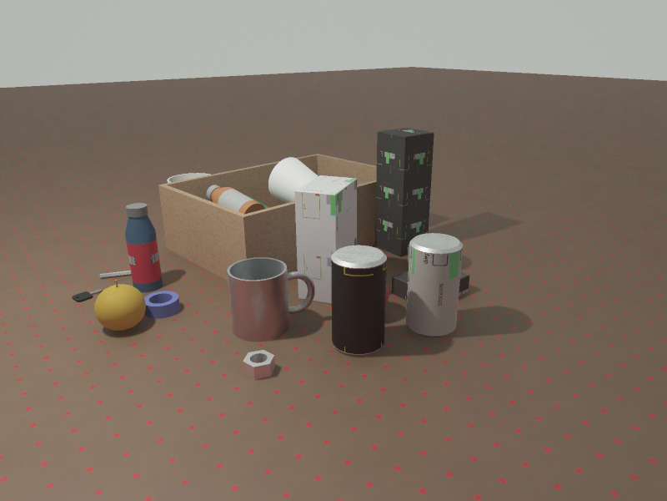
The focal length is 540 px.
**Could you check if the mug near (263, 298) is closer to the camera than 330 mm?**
no

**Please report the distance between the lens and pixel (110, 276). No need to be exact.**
879 mm

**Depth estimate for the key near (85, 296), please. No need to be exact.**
814 mm

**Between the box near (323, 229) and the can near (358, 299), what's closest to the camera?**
the can

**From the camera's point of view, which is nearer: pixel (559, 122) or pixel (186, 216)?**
pixel (186, 216)

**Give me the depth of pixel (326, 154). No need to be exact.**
1795 mm

